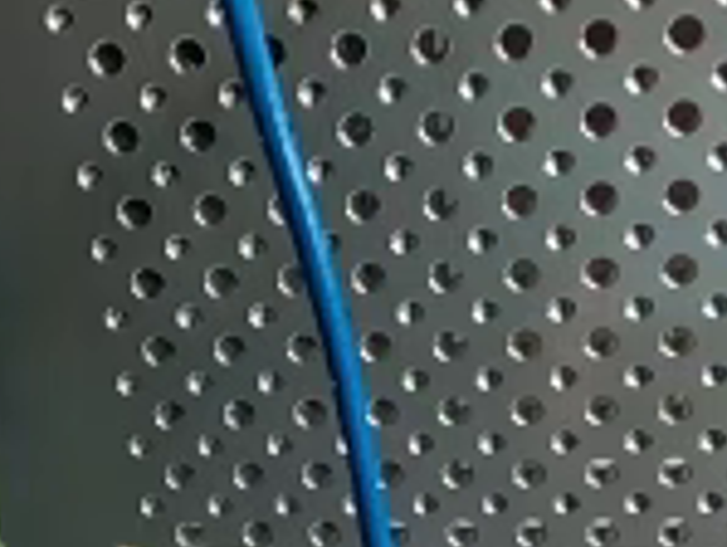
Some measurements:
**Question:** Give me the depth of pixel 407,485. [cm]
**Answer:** Approx. 39.9 cm

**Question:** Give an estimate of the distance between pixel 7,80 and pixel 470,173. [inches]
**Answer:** Approx. 4.5 in

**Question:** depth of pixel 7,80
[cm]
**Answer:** Approx. 36.9 cm

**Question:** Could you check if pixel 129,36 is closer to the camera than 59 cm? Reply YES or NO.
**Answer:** YES

